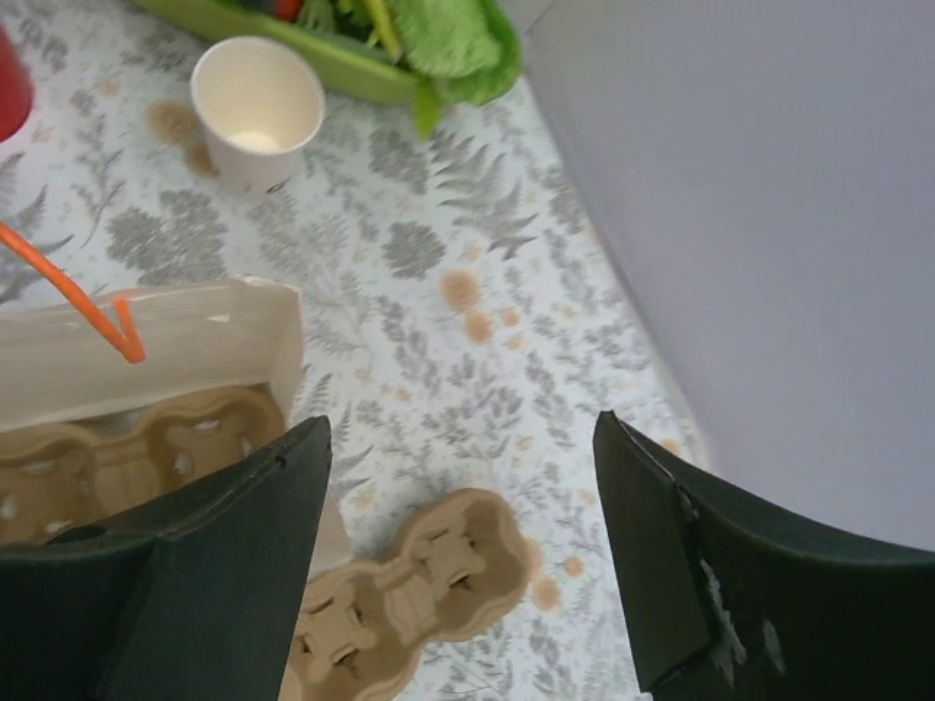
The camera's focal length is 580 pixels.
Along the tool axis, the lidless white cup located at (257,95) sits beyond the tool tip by thirty-six centimetres.
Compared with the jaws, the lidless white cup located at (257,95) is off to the left.
